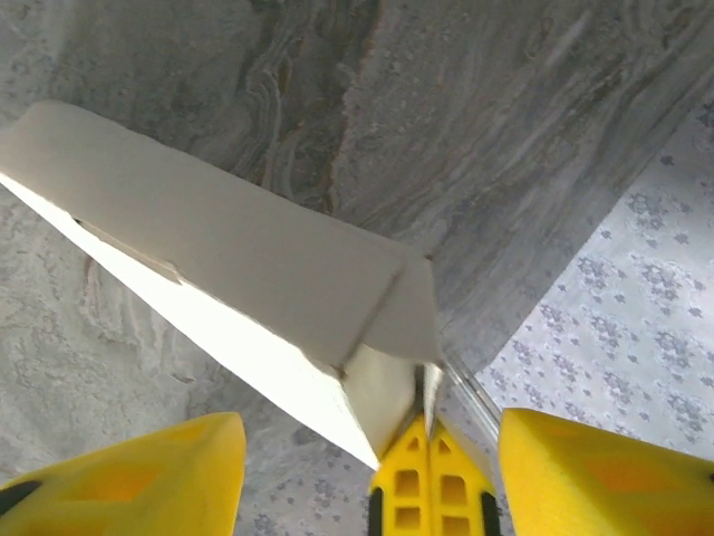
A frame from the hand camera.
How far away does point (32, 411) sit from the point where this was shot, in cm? around 24.6 centimetres
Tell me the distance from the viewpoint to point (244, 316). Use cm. around 9.4 centimetres
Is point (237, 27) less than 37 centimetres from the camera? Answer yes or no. yes
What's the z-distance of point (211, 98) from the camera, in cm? around 16.5 centimetres
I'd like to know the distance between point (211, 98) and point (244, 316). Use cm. around 10.8 centimetres
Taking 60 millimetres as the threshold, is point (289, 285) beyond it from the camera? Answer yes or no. yes
